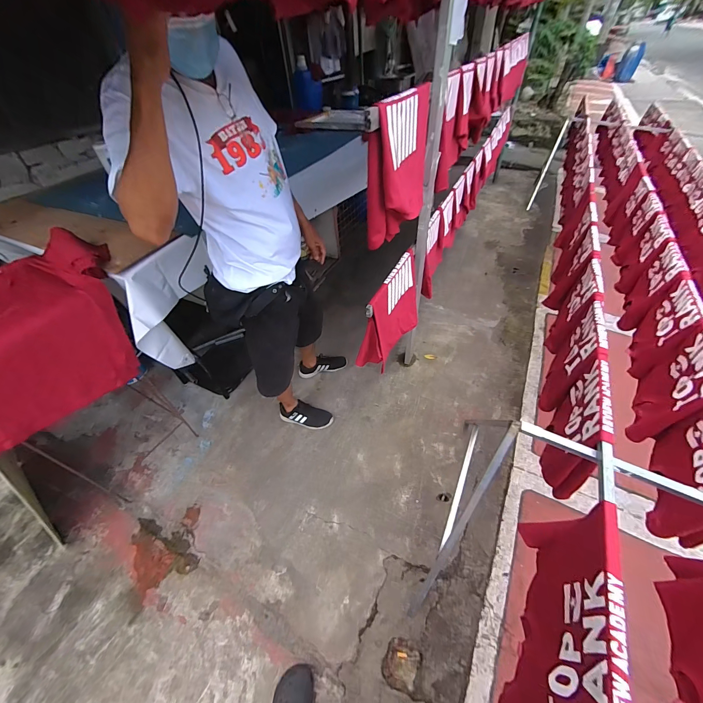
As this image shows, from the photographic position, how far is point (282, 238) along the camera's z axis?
2.964 ft

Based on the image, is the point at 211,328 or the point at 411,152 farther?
the point at 211,328

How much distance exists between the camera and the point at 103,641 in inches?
39.92

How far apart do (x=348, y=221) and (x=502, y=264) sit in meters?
1.20

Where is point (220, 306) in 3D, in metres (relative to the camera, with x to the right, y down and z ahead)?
(-0.407, -0.139, 0.960)

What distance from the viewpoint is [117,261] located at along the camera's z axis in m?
1.03

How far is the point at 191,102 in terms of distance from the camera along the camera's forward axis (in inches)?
26.17

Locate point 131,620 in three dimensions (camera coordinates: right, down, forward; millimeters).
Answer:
(-742, 909, 1047)

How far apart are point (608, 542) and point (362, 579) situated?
822 millimetres

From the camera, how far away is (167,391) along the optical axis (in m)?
1.69

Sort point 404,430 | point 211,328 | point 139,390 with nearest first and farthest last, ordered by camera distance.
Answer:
point 404,430 < point 139,390 < point 211,328

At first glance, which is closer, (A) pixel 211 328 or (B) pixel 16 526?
(B) pixel 16 526

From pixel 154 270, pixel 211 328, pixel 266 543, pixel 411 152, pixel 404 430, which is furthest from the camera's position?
pixel 211 328

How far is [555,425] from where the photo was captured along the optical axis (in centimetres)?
95.8

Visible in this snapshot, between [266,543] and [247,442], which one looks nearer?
[266,543]

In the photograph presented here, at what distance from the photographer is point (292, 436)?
58.57 inches

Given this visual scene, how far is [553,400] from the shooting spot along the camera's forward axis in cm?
103.2

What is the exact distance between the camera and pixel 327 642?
3.241 ft

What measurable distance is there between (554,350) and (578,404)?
0.39 metres

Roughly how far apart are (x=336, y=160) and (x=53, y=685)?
2435 mm

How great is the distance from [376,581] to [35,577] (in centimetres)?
125.2

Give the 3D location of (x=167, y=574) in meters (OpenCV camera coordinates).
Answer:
(-0.675, 0.819, 1.140)

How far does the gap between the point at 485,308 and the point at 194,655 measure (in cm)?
212.3
